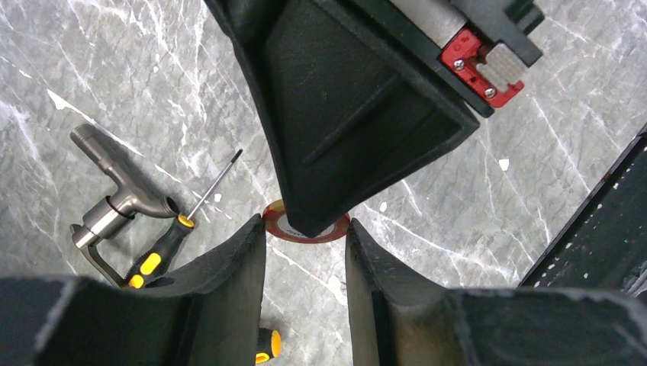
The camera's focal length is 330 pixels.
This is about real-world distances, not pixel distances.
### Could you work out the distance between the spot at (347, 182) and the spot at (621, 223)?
Roughly 28.9 centimetres.

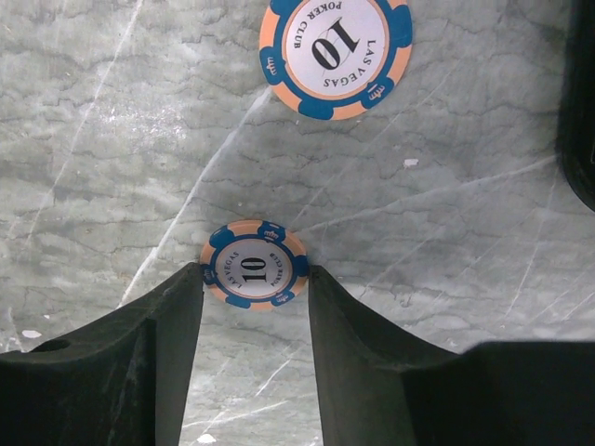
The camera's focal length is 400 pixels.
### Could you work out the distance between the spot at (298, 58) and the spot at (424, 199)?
Roughly 6.2 centimetres.

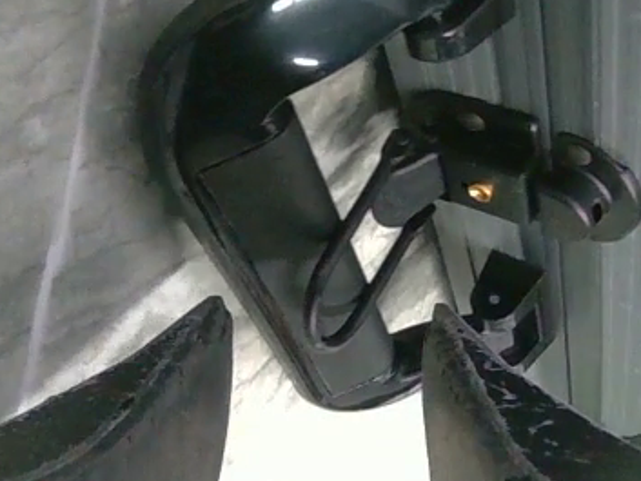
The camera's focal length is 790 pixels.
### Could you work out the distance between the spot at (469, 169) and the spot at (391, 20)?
Roughly 5.2 centimetres.

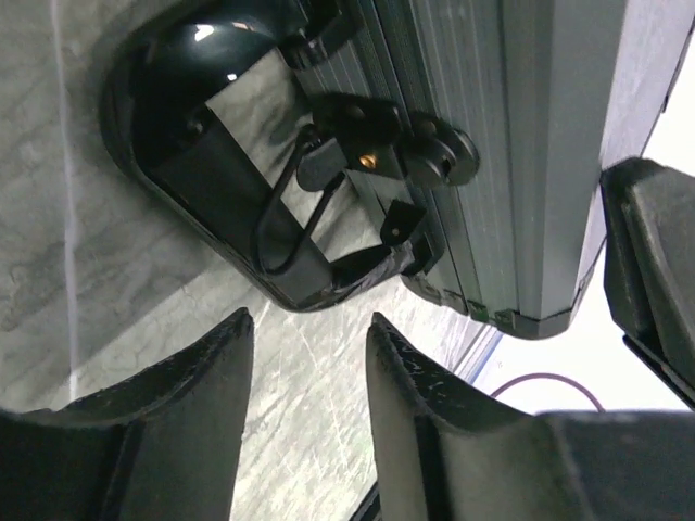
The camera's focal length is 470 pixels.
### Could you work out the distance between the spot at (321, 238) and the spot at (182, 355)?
Roughly 11.9 centimetres.

